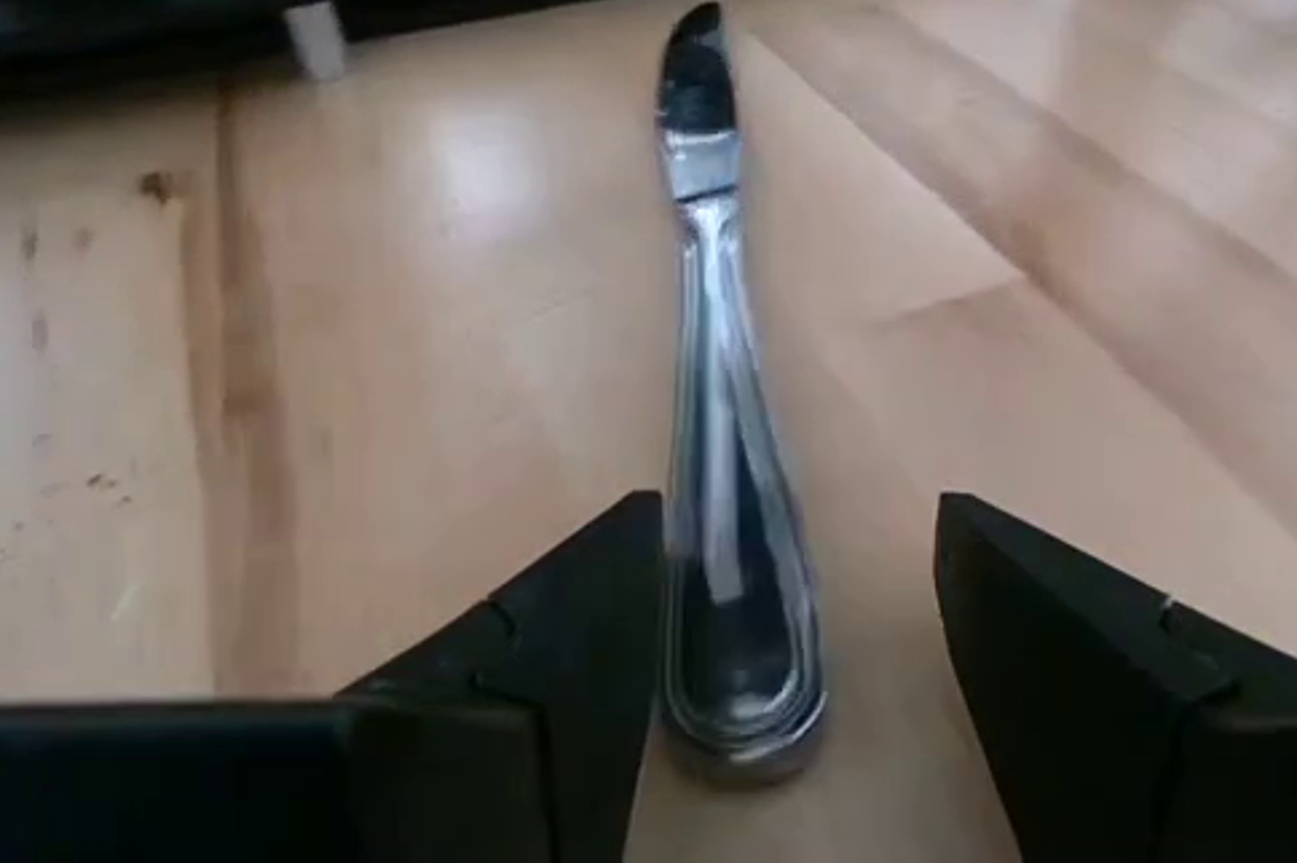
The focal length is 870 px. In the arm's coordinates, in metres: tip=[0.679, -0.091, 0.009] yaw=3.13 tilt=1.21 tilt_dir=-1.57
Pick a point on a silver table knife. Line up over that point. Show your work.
Silver table knife: pixel (746, 676)
Spot straight below the gripper: (803, 575)
Error right in the image ≈ -0.008 m
Error up in the image ≈ -0.014 m
Image right, in the arm's axes = (cos(yaw), sin(yaw)) = (cos(3.13), sin(3.13)) = (-1.000, 0.012)
Image up, in the arm's axes = (-sin(yaw), cos(yaw)) = (-0.012, -1.000)
Move = error right × image right + error up × image up = -0.008 × (-1.000, 0.012) + (-0.014) × (-0.012, -1.000) = (0.008, 0.014) m
Goal = tip + move = (0.679, -0.091) + (0.008, 0.014) = (0.687, -0.077) m
Distance to move = √(0.008² + 0.014²) = 0.016 m
Lined up to begin with (within 0.02 m)? 0.016 < 0.02, so yes
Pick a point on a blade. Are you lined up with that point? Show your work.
Blade: pixel (698, 95)
Spot straight below the gripper: (803, 575)
Error right in the image ≈ -0.015 m
Error up in the image ≈ 0.116 m
Image right, in the arm's axes = (cos(yaw), sin(yaw)) = (cos(3.13), sin(3.13)) = (-1.000, 0.012)
Image up, in the arm's axes = (-sin(yaw), cos(yaw)) = (-0.012, -1.000)
Move = error right × image right + error up × image up = -0.015 × (-1.000, 0.012) + 0.116 × (-0.012, -1.000) = (0.014, -0.116) m
Goal = tip + move = (0.679, -0.091) + (0.014, -0.116) = (0.693, -0.207) m
Distance to move = √(0.014² + (-0.116)²) = 0.117 m
Lined up (within 0.02 m)? 0.117 ≥ 0.02, so no
